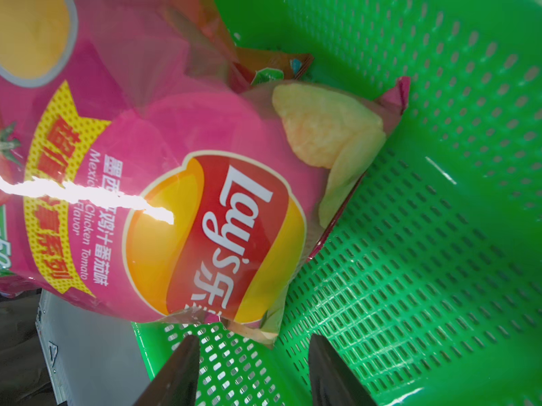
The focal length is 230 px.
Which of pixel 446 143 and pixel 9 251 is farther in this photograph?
pixel 446 143

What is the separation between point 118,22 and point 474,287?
0.224 m

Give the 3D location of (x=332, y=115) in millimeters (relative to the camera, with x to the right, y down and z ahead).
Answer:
(28, -38, 112)

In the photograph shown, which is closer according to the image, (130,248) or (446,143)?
(130,248)

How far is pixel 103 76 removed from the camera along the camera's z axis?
0.086 metres

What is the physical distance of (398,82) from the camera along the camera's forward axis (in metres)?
0.137

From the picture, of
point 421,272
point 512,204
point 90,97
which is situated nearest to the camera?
point 90,97

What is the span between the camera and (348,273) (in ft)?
0.597

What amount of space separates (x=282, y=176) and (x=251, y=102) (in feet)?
0.106

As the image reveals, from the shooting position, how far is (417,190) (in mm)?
164

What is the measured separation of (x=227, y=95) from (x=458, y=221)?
15.6cm

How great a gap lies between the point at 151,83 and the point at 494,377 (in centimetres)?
23.1

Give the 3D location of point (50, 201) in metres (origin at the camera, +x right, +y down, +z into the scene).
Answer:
(-0.096, -0.001, 0.091)

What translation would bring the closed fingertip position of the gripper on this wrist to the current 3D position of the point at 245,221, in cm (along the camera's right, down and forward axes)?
(-0.5, -4.7, 0.9)

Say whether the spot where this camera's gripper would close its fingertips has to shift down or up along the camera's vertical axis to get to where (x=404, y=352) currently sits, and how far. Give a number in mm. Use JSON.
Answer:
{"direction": "down", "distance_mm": 42}

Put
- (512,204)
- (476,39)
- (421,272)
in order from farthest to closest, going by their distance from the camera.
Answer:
(421,272) > (512,204) > (476,39)

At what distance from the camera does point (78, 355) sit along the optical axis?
1.549 ft

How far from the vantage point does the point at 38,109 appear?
0.279ft

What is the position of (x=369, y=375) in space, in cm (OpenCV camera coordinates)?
(7.3, 12.1, 17.1)

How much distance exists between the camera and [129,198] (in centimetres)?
9.3

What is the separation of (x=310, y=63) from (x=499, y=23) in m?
0.123

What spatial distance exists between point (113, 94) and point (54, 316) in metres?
0.792

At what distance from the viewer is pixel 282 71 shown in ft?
0.612

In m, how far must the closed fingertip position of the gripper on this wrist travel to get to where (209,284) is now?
0.034

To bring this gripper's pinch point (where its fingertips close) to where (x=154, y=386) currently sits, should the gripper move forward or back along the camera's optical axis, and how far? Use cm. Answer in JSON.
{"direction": "back", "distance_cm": 3.5}

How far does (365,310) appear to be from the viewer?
174 mm

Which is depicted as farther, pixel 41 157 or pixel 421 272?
pixel 421 272
